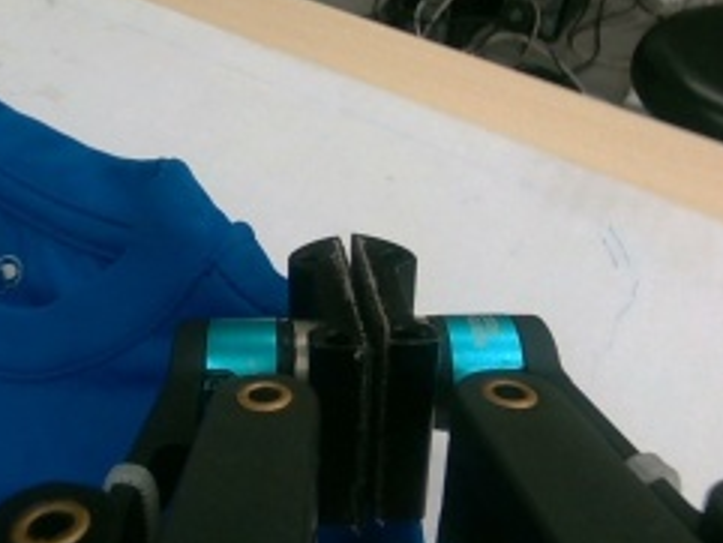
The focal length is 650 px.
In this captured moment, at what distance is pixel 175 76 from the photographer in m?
0.33

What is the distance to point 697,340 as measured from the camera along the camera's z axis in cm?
23.9

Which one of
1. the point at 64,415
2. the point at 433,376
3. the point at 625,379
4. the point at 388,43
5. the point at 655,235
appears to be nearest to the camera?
the point at 433,376

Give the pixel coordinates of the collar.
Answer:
(160,211)

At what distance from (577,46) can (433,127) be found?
143.6cm

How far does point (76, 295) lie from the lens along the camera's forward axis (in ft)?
0.54

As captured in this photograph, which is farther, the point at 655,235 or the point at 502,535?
the point at 655,235

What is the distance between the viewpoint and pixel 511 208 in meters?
0.28

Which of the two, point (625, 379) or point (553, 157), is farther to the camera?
point (553, 157)

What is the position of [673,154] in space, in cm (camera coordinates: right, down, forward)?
(13.4, -5.1, 30.4)

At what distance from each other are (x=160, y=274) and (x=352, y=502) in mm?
94

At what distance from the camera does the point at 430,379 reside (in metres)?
0.09

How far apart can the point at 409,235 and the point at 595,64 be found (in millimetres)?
1447

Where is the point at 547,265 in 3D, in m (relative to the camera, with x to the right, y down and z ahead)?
(0.069, -0.002, 0.257)

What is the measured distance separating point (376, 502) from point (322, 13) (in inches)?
13.16

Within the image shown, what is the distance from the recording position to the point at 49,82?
31.8 cm

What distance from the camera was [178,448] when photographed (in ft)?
0.24

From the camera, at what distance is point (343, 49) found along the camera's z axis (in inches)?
13.75
